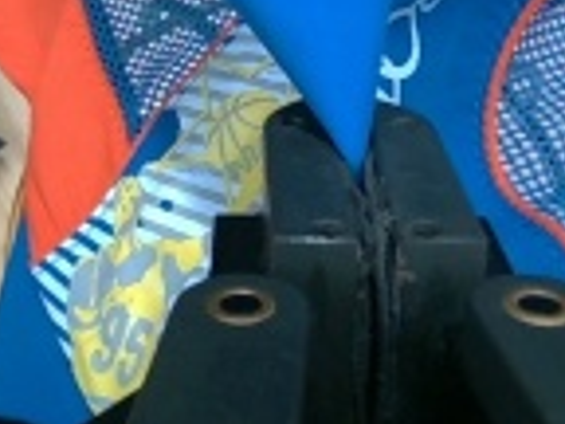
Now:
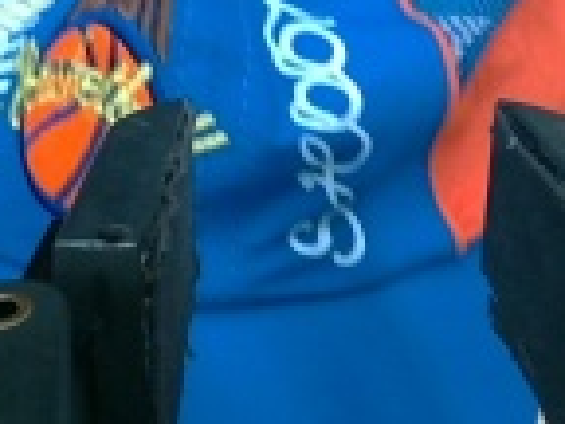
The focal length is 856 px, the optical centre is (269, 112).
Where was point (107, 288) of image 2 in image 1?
on the gripper
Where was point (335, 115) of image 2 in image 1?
hidden
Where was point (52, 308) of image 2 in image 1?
on the gripper
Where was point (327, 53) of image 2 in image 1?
hidden
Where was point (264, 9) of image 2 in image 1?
hidden
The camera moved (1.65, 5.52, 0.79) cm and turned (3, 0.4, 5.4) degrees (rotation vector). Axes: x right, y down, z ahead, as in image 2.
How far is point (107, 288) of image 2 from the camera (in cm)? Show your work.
Match in image 1: it moves with the camera, so can't triangulate
Depth ≈ 7.1 cm
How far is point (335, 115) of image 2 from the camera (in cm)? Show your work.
Match in image 1: hidden, so can't triangulate
Depth ≈ 13.5 cm
